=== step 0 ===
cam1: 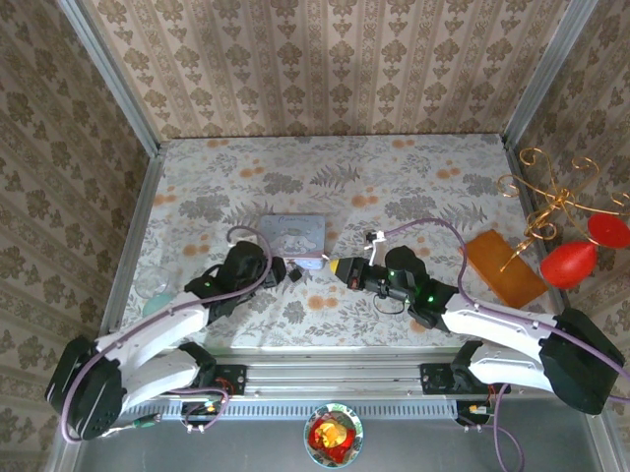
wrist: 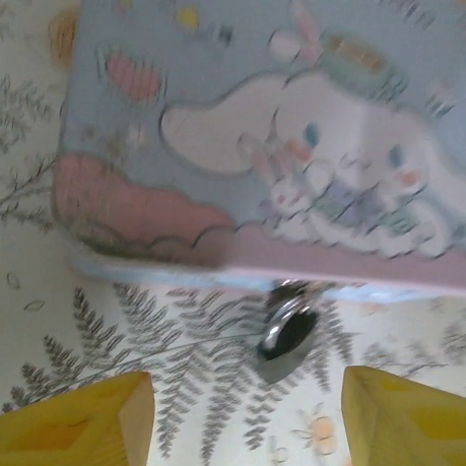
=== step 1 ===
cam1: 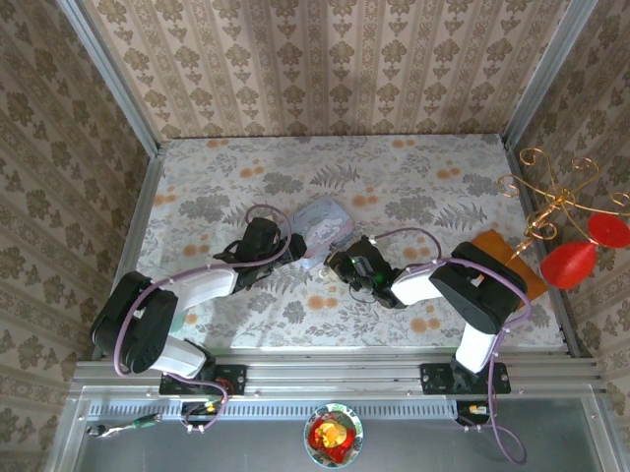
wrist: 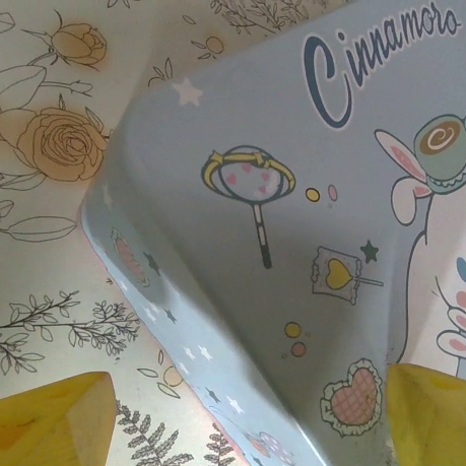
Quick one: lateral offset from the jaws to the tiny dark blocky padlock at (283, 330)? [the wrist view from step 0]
Right 1.5 cm.
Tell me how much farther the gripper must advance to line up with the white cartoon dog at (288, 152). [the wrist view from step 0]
5.2 cm.
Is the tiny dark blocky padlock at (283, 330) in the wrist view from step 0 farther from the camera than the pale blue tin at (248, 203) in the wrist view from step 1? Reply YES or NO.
YES.
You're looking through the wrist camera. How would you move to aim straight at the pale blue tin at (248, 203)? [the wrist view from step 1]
Left 0.0 cm; up 4.3 cm.
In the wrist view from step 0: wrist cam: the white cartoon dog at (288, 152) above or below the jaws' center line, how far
Up 4.4 cm.
